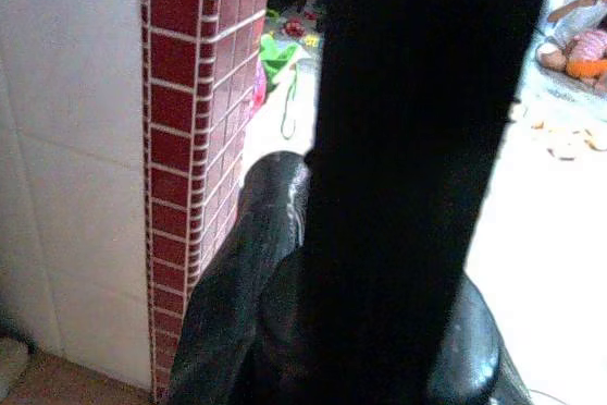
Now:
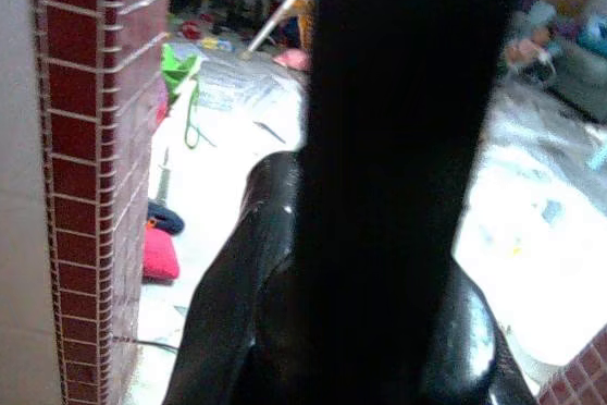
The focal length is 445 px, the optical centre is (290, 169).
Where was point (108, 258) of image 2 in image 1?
[197, 233]
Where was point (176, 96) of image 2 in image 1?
[275, 85]
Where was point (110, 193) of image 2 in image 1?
[202, 166]
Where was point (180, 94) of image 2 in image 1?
[278, 83]
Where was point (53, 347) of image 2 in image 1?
[145, 315]
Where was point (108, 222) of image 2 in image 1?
[199, 196]
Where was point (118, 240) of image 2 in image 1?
[208, 216]
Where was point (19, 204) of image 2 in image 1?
[121, 172]
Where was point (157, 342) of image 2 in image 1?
hidden
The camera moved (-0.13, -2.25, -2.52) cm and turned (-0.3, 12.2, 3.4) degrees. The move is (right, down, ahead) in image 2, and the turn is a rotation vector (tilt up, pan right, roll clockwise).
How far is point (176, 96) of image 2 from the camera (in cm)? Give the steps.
In image 1: (275, 85)
Lens distortion: small
Corrected for the turn = (275, 85) rotated by (0.3, -12.2, -3.4) degrees = (173, 84)
Parallax in y = 84 − 96 = -12 px
Pixels from centre = 84 − 169 = -85 px
Depth = (focal length × move down − pixels from centre × move ahead) ÷ parallax = (445 × (-2.25) − (-85) × (-2.52)) ÷ (-12) = (-1001.25 − 214.2) ÷ (-12) = -1215.45 ÷ (-12) = 101.3 cm
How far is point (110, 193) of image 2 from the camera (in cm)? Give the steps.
In image 1: (202, 166)
Lens distortion: small
Corrected for the turn = (202, 166) rotated by (0.3, -12.2, -3.4) degrees = (98, 172)
Parallax in y = 172 − 193 = -21 px
Pixels from centre = 172 − 169 = 3 px
Depth = (focal length × move down − pixels from centre × move ahead) ÷ parallax = (445 × (-2.25) − 3 × (-2.52)) ÷ (-21) = (-1001.25 − (-7.56)) ÷ (-21) = -993.69 ÷ (-21) = 47.3 cm
